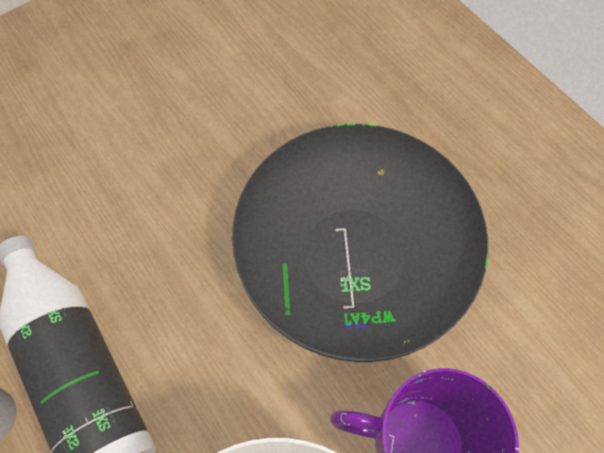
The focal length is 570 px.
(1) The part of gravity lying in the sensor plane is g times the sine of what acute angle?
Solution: 24°
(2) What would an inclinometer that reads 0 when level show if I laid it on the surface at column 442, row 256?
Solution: 27°
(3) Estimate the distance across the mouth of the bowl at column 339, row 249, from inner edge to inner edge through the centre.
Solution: 22.2 centimetres
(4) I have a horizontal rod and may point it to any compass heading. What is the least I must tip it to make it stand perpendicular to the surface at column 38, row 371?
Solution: 68°
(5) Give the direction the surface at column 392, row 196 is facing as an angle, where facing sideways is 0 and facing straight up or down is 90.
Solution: 67°
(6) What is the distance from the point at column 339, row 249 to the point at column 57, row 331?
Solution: 26.0 centimetres
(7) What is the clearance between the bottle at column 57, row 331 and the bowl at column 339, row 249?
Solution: 12.4 centimetres
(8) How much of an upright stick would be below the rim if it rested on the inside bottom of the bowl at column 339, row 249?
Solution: 5.8 centimetres
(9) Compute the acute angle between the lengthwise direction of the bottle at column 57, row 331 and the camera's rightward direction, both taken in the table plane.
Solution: 58°
